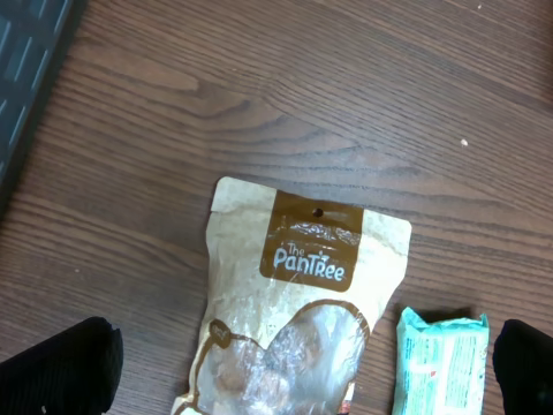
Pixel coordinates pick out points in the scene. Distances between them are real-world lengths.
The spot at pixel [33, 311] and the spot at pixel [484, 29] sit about 16.5 in from each other.
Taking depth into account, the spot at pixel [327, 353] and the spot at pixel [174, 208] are 6.3 in apart.
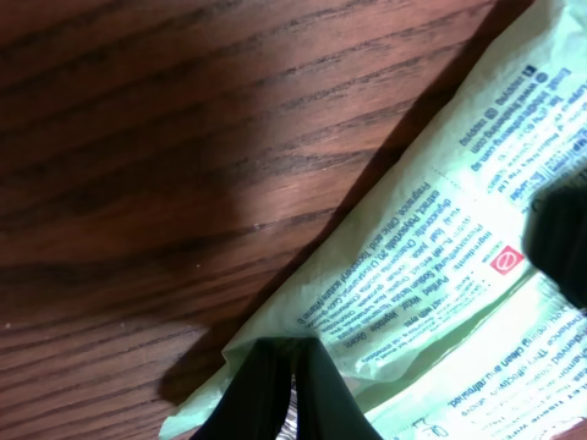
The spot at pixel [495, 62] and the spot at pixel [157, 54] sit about 2.6 in from each other.
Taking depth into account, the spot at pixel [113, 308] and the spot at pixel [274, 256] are 1.5 in apart.
